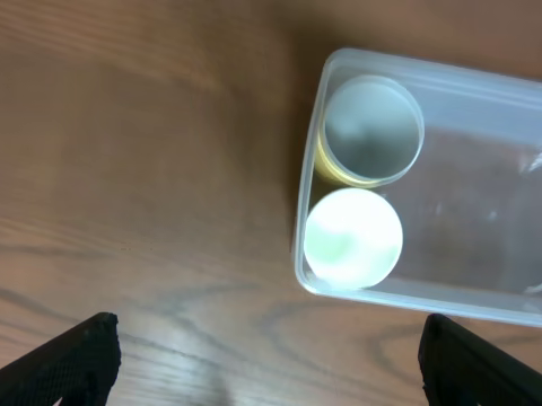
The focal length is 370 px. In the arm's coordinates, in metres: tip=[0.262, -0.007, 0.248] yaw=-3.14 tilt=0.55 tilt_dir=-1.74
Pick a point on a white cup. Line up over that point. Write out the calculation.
White cup: pixel (353, 227)
Spot straight below the gripper: (235, 260)
Gap right in the picture ≈ 0.097 m
Gap up in the picture ≈ 0.033 m
Picture right, in the arm's axes = (cos(yaw), sin(yaw)) = (cos(-3.14), sin(-3.14)) = (-1.000, -0.002)
Picture up, in the arm's axes = (-sin(yaw), cos(yaw)) = (0.002, -1.000)
Move = gap right × picture right + gap up × picture up = 0.097 × (-1.000, -0.002) + 0.033 × (0.002, -1.000) = (-0.097, -0.033) m
New position = tip + move = (0.262, -0.007) + (-0.097, -0.033) = (0.165, -0.040) m
Length of the move = √((-0.097)² + (-0.033)²) = 0.102 m
Lined up before moving (within 0.02 m)? 0.102 ≥ 0.02, so no
